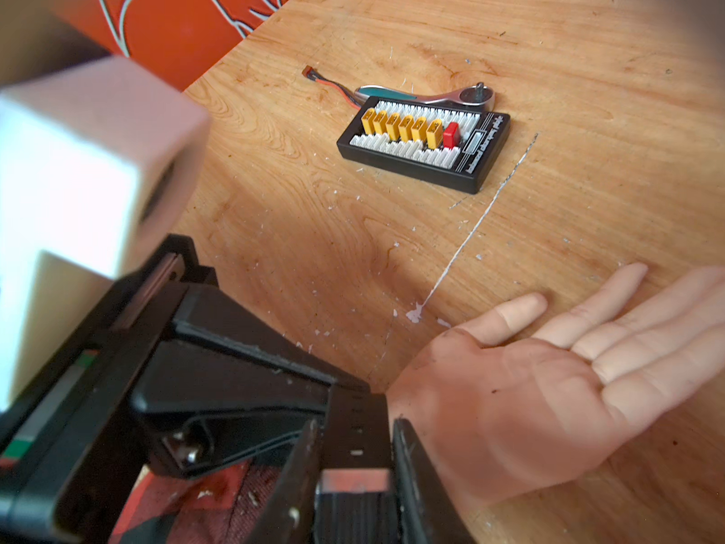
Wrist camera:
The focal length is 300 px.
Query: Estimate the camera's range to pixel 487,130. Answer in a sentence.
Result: The image puts pixel 487,130 at a depth of 246 millimetres.
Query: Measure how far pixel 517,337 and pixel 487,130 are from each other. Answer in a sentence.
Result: The distance separating pixel 517,337 and pixel 487,130 is roughly 156 millimetres.
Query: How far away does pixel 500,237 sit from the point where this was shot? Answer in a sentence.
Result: Pixel 500,237 sits 223 millimetres from the camera.
